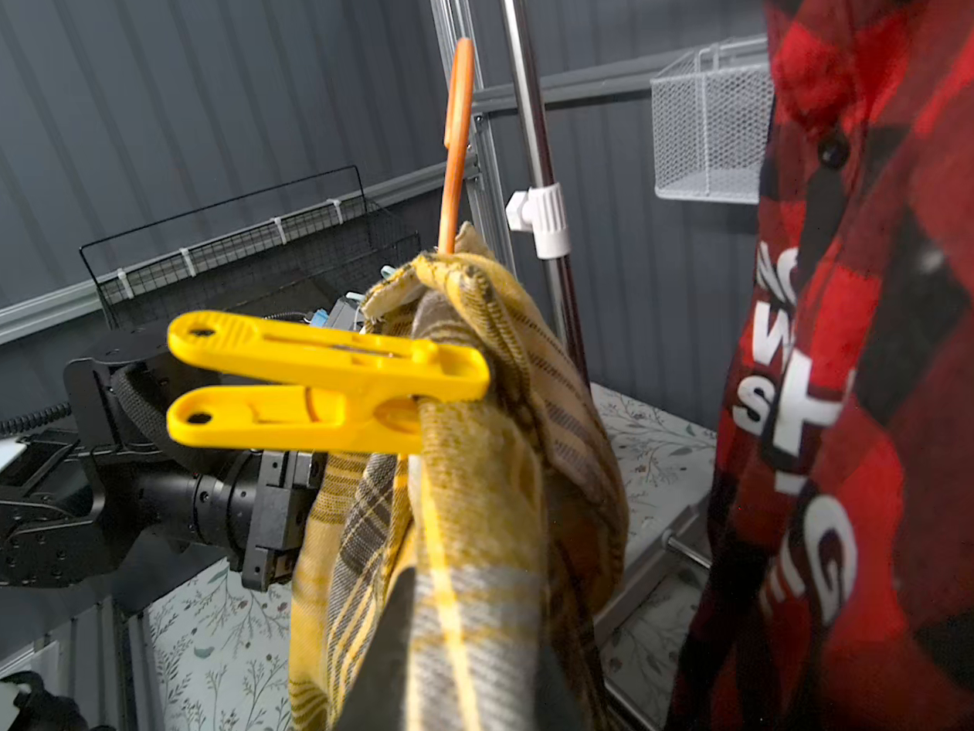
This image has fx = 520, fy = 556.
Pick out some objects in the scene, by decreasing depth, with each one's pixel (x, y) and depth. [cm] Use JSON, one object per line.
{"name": "black wire basket", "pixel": [291, 249], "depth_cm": 76.0}
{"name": "white wire basket", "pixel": [711, 107], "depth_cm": 45.4}
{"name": "yellow plastic clothespin", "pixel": [341, 391], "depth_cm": 8.4}

